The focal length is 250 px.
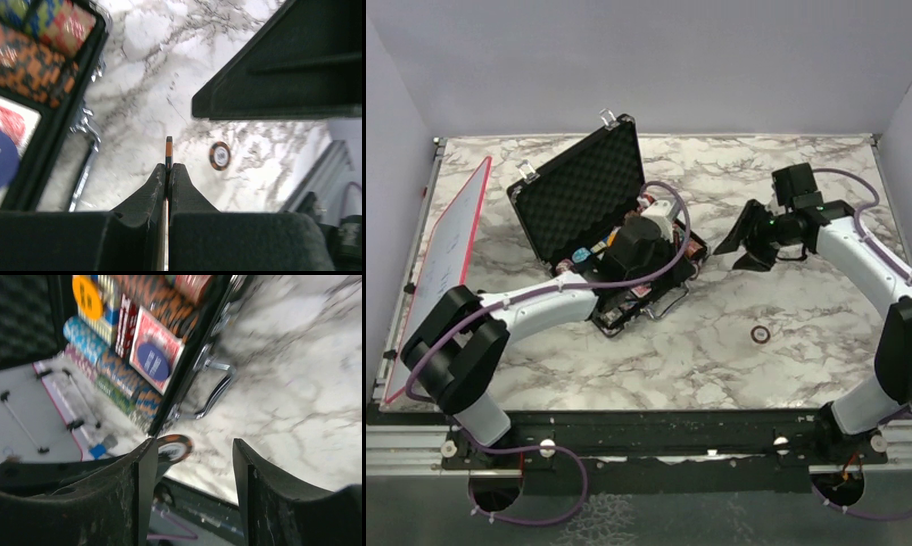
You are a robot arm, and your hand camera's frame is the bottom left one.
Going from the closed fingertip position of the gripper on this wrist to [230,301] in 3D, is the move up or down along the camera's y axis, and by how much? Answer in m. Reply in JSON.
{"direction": "up", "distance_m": 0.103}

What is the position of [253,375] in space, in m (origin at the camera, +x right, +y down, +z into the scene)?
(0.073, -0.035, 0.241)

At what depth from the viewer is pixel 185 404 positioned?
0.34 metres

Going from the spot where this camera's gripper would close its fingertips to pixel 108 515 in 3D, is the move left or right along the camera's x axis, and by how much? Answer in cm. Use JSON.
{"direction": "left", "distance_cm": 3.0}

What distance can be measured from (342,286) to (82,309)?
0.27m

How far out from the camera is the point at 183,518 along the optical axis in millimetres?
606

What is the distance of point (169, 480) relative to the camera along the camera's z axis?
53.2 centimetres

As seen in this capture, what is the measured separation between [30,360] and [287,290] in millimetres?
387

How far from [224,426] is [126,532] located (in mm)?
238

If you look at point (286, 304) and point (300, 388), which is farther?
point (300, 388)

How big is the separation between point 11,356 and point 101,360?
151mm

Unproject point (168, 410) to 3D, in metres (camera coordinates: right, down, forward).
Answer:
(-0.015, 0.000, 0.314)

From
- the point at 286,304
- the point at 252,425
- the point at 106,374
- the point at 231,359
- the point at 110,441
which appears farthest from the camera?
the point at 110,441

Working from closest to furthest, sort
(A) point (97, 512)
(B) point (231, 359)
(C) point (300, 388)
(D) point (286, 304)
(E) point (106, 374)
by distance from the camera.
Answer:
(A) point (97, 512) < (D) point (286, 304) < (C) point (300, 388) < (B) point (231, 359) < (E) point (106, 374)

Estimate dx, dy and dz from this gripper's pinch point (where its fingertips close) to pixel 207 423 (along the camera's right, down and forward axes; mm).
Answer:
(27, -2, 186)

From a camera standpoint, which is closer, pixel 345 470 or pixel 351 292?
pixel 351 292

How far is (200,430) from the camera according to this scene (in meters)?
0.35

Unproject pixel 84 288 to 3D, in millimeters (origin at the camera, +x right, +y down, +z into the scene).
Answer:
(-106, -134, 281)

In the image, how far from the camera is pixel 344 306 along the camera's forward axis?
0.518 feet

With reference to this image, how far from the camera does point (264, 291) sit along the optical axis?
0.19 metres

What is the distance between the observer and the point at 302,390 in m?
0.21

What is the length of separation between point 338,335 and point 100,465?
205 millimetres

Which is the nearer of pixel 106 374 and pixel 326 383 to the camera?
pixel 326 383

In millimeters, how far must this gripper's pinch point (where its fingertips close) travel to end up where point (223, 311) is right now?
106

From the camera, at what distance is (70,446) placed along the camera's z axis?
0.69m

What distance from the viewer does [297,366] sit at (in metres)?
0.20

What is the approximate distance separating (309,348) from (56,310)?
326mm
